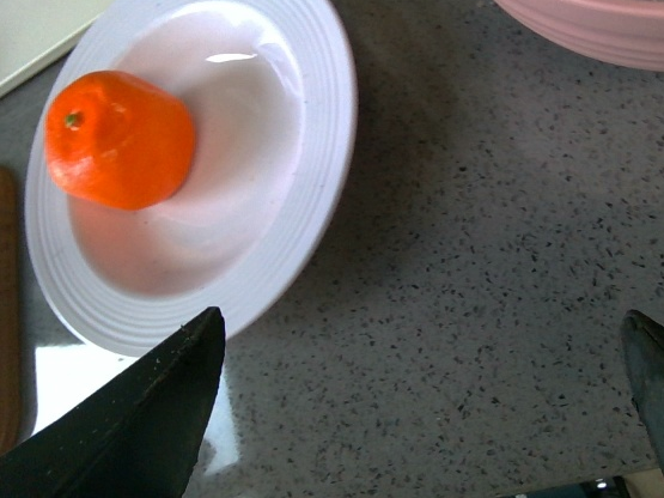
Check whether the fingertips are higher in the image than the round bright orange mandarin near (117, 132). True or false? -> False
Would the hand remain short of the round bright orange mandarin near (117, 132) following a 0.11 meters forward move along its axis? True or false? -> True
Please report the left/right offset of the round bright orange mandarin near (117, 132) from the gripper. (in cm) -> 13.8 centimeters to the left
